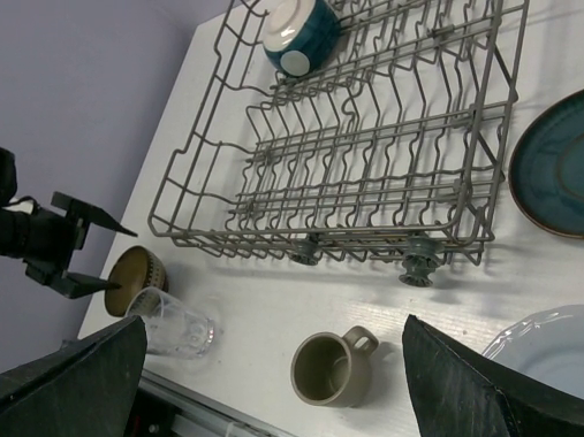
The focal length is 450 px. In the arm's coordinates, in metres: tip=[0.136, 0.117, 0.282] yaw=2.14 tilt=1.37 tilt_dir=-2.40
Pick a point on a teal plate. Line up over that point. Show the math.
Teal plate: at (579, 160)
Spot straight below the gripper: (514, 416)
Offset right in the picture ~ 0.089 m
Offset up in the picture ~ 0.197 m
Picture right, in the arm's axes = (cos(yaw), sin(yaw)) = (cos(2.14), sin(2.14)) = (-0.539, 0.842)
Picture up, in the arm's axes = (-sin(yaw), cos(yaw)) = (-0.842, -0.539)
Move = offset right * picture right + offset up * picture up = 0.089 * (-0.539, 0.842) + 0.197 * (-0.842, -0.539) = (-0.214, -0.031) m
New position = tip + move = (0.136, 0.117) + (-0.214, -0.031) = (-0.078, 0.086) m
Distance to move = sqrt((-0.214)**2 + (-0.031)**2) = 0.216 m
Lined up before moving (within 0.02 m)? 0.216 >= 0.02, so no
